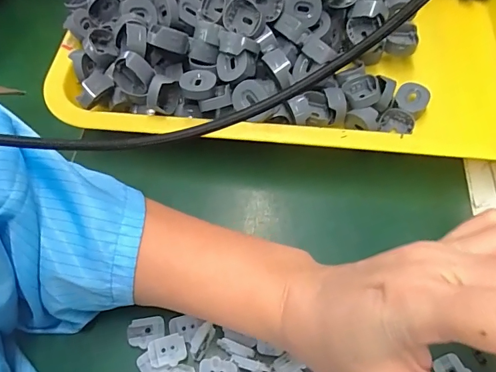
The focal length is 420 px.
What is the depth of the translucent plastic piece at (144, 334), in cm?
25.2
